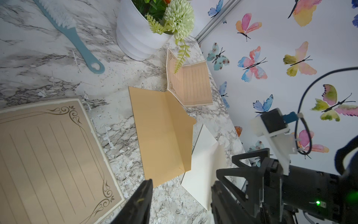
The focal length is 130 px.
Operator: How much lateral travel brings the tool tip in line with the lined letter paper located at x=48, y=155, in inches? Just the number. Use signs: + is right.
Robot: -7.3
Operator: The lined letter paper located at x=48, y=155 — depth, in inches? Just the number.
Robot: 6.9
